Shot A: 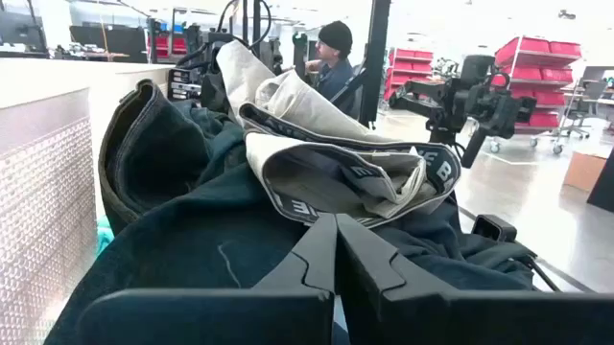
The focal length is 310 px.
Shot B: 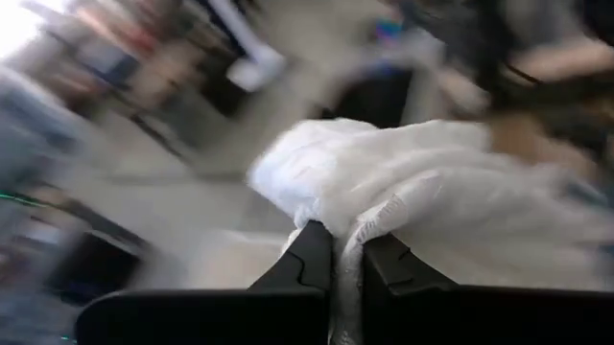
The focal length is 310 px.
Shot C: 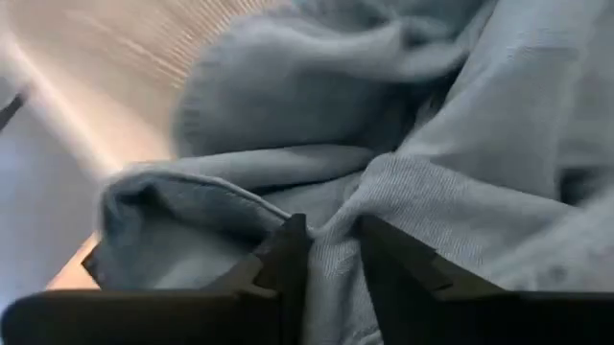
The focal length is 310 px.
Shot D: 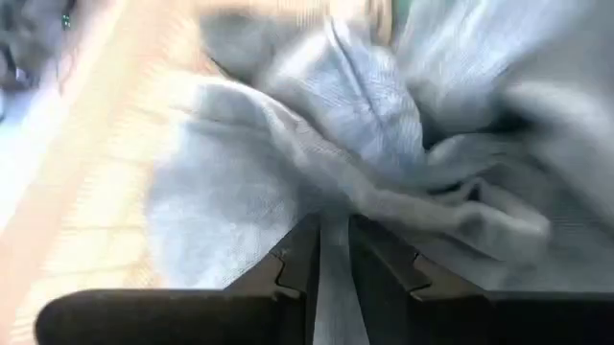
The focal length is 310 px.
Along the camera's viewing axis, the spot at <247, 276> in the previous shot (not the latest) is 6.3 cm out.
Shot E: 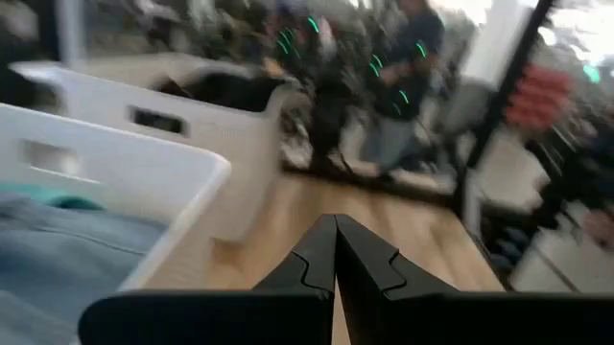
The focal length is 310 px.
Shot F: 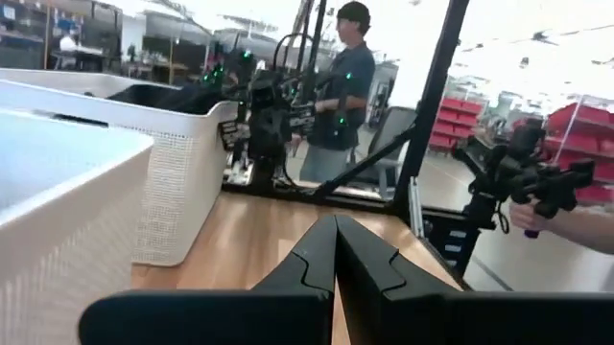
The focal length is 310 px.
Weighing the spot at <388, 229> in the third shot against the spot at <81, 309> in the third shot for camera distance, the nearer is the spot at <81, 309> in the third shot.
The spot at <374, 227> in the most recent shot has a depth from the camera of 73.7 cm.
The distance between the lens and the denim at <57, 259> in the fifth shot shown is 22.5 cm.
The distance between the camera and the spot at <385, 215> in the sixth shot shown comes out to 82.3 cm.
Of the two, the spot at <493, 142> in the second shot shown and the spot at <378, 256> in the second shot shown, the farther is the spot at <493, 142> in the second shot shown.
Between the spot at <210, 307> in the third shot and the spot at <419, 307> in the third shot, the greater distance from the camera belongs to the spot at <419, 307> in the third shot.
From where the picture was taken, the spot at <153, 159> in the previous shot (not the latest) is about 27.3 cm away.
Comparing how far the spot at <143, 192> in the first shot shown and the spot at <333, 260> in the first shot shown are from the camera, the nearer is the spot at <333, 260> in the first shot shown.
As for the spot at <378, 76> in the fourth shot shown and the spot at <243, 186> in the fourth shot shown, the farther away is the spot at <243, 186> in the fourth shot shown.
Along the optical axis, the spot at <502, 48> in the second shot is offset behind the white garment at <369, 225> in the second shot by 48.6 cm.
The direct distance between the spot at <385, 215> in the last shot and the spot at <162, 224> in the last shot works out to 57.1 cm.
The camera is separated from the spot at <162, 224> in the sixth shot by 41.3 cm.
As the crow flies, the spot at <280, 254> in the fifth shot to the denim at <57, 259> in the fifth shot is 33.0 cm.
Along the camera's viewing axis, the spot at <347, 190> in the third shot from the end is 10.0 cm out.
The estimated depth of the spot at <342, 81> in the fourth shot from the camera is 10.0 cm.
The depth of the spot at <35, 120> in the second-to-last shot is 26.7 cm.
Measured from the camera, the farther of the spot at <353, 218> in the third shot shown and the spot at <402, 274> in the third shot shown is the spot at <353, 218> in the third shot shown.
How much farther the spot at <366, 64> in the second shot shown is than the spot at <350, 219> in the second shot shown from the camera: 62.2 cm.
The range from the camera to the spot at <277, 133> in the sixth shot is 56.5 cm.
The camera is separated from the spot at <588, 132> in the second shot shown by 53.9 cm.
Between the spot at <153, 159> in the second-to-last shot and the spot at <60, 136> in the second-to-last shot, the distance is 8.4 cm.
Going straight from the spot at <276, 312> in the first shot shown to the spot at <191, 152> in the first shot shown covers 26.5 cm.
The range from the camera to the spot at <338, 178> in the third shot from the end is 10.0 cm.
